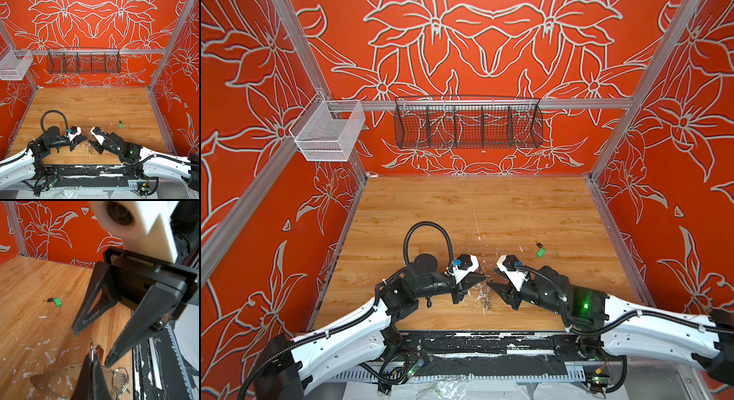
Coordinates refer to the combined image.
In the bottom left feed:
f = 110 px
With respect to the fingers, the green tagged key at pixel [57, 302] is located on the left.
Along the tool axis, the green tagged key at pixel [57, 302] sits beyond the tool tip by 316 millimeters.
